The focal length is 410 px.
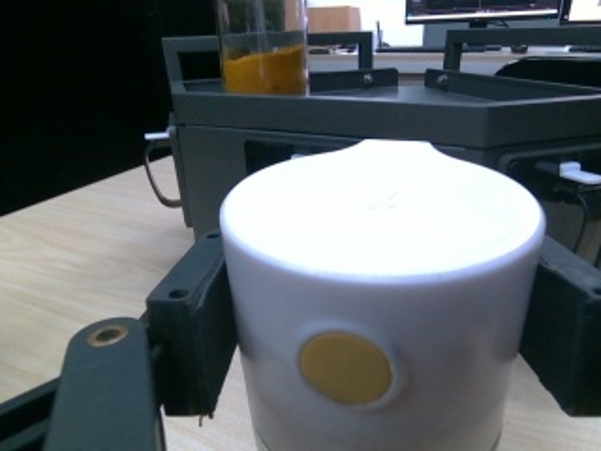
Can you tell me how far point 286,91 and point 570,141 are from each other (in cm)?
16.4

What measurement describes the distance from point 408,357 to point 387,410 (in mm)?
12

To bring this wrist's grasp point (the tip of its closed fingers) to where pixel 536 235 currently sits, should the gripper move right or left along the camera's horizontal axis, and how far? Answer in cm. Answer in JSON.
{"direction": "right", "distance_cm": 2.2}

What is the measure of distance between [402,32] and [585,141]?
1.860m

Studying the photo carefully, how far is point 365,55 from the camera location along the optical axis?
401 mm

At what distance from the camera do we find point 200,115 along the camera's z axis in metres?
0.250

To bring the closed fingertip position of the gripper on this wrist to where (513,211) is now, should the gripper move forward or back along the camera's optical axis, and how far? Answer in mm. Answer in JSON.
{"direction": "back", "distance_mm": 40}

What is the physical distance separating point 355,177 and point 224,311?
1.53 inches

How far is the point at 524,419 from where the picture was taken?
0.659ft

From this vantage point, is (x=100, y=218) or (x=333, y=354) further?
(x=100, y=218)

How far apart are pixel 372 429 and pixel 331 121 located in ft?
0.544

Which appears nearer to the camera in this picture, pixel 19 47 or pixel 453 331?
pixel 453 331

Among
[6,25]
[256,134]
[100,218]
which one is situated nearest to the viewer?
[256,134]

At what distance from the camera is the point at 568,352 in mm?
71

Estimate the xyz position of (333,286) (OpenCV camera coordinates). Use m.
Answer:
(0.005, 0.009, 0.061)

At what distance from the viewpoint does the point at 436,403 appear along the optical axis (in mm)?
68

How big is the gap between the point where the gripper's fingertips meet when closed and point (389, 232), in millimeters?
44

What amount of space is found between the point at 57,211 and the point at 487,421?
0.485 meters

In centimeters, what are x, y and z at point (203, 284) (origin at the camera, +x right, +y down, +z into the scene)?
(-1.8, 1.1, 7.8)

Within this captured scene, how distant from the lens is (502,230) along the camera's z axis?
0.217ft

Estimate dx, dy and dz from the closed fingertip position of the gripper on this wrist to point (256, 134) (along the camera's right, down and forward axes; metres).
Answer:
(-0.042, -0.058, 0.122)

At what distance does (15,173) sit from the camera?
53.11 inches

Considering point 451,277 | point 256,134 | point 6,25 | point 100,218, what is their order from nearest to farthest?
point 451,277
point 256,134
point 100,218
point 6,25

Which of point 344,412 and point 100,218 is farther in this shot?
point 100,218

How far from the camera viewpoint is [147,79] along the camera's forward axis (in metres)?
1.702

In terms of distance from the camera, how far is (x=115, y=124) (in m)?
1.627

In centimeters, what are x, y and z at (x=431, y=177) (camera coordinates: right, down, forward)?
(2.8, -1.0, 8.5)
